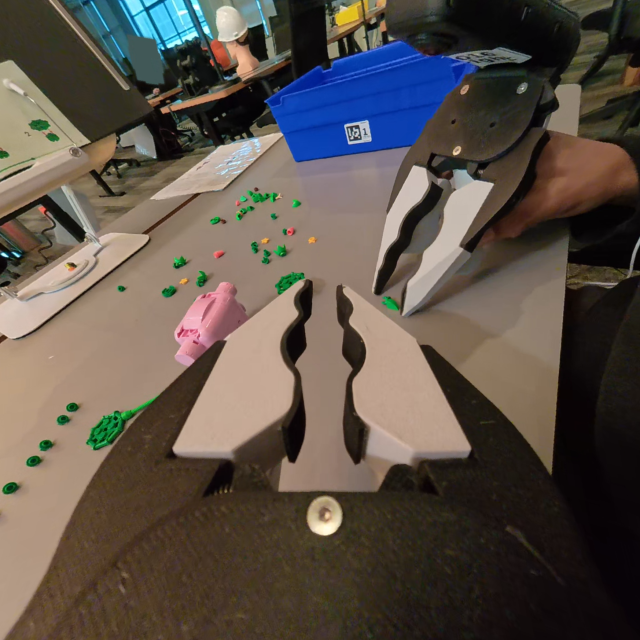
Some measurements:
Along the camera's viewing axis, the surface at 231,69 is 2.74 m out.
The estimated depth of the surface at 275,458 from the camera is 0.07 m.
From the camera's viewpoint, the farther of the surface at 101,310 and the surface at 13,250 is the surface at 13,250.
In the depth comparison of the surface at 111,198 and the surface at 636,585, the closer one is the surface at 636,585.
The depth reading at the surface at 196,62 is 2.06 m.
